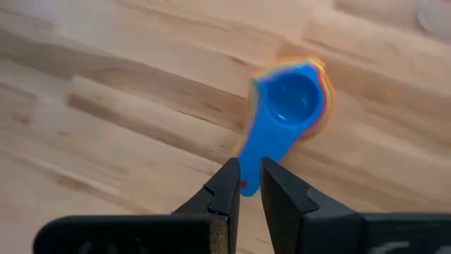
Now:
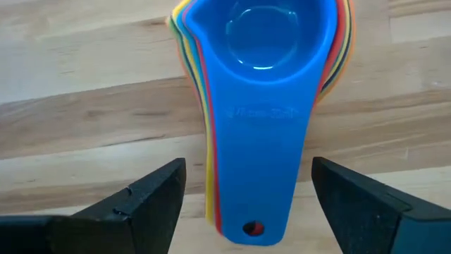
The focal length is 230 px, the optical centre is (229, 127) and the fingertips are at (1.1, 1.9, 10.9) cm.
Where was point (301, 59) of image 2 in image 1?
[299, 121]
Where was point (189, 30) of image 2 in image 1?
[261, 88]
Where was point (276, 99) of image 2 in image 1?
[282, 132]
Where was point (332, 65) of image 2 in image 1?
[310, 130]
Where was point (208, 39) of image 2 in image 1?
[267, 95]
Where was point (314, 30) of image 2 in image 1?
[311, 113]
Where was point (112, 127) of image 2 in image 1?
[187, 103]
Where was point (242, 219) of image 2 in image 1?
[242, 177]
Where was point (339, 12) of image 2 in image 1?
[324, 108]
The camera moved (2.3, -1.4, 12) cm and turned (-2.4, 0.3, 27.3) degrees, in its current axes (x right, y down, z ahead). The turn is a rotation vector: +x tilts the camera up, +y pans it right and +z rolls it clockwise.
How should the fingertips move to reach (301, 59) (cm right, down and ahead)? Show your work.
In image 1: (299, 121)
Lens distortion: small, but the shift is too small to rely on once the turn is undone
Estimated depth ≈ 9.7 cm
Right of the camera = (x − centre x) × depth ÷ focal length = (301 − 229) × 9.7 ÷ 230 = 3.0 cm
Down from the camera = (y − centre y) × depth ÷ focal length = (59 − 127) × 9.7 ÷ 230 = -2.9 cm
Offset = (right, down, depth) − fingertips = (3.0, -2.9, 9.7) − (1.1, 1.9, 10.9) = (1.9, -4.8, -1.2) cm
Would the fingertips close on that exact spot? no
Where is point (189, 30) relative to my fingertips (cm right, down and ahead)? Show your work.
In image 1: (261, 88)
Lens distortion: small
Without the rotation = (261, 88) rotated by (2.4, -0.3, -27.3) degrees = (236, 68)
Disparity in x = 236 − 189 = 47 px
Pixels from centre = 236 − 229 = 7 px
Depth = (focal length × move right − pixels from centre × move ahead) ÷ disparity = (230 × 2.3 − 7 × 12) ÷ 47 = (529 − 84) ÷ 47 = 445 ÷ 47 = 9.5 cm
Right of the camera = (x − centre x) × depth ÷ focal length = (189 − 229) × 9.5 ÷ 230 = -1.7 cm
Down from the camera = (y − centre y) × depth ÷ focal length = (30 − 127) × 9.5 ÷ 230 = -4.0 cm
Offset = (right, down, depth) − fingertips = (-1.7, -4.0, 9.5) − (1.1, 1.9, 10.9) = (-2.8, -5.9, -1.4) cm
Would the fingertips close on that exact spot? no
